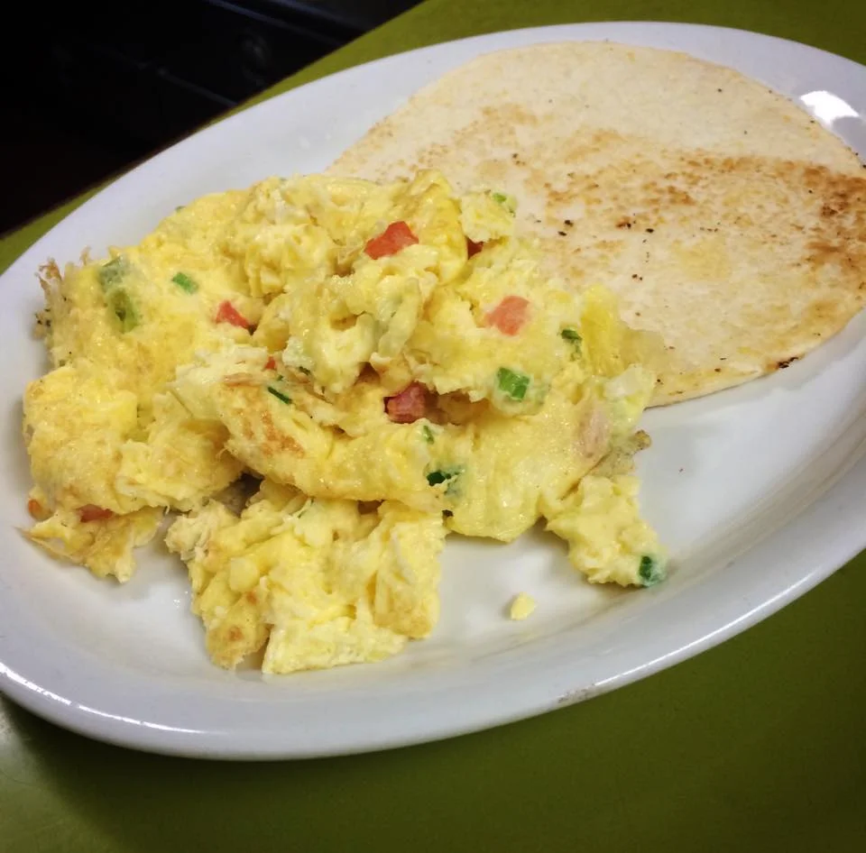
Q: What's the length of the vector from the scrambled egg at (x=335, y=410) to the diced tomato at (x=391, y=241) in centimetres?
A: Roughly 4.7 cm in a straight line.
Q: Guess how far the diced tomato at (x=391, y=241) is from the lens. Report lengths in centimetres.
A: Its depth is about 34.2 cm.
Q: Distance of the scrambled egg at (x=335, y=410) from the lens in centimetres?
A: Close to 33.2 cm.
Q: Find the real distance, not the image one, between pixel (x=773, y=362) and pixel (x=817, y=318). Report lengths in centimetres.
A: Looks like 2.0 cm.
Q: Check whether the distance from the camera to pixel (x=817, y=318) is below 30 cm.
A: No.
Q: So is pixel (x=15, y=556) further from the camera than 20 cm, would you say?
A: Yes.
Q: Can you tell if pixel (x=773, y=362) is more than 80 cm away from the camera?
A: No.
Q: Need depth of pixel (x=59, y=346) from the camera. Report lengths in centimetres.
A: It's roughly 37.1 cm from the lens.
